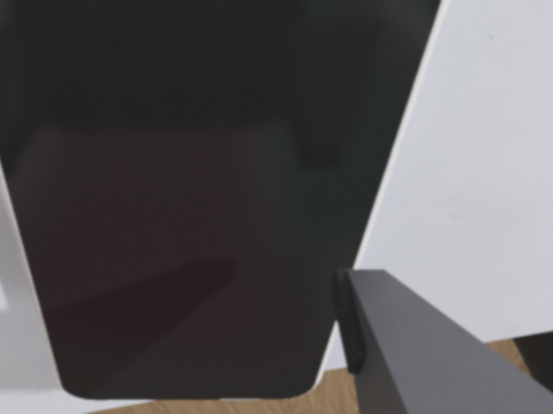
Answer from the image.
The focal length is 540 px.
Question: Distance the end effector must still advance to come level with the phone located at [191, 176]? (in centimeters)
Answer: 1.7 cm

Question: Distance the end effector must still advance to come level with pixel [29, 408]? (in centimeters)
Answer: 2.4 cm

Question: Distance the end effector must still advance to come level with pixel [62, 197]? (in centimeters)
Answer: 1.6 cm

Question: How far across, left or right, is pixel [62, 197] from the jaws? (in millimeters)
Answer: 18 mm left

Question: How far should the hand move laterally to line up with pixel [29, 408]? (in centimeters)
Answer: 4.9 cm left

